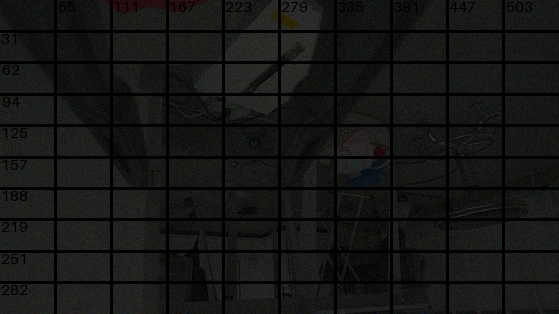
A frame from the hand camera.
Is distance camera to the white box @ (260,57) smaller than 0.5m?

nope

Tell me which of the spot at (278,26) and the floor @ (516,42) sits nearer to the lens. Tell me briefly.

That's the spot at (278,26).

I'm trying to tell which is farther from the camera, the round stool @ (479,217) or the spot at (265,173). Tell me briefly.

The spot at (265,173) is the more distant one.

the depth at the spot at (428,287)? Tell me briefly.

Somewhere near 2.33m.

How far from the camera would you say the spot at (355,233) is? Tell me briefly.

Somewhere near 2.32m.

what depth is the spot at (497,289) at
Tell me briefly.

The spot at (497,289) sits about 2.34m away.

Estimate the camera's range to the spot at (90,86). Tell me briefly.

Close to 0.07m.

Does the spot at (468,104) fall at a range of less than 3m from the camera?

yep

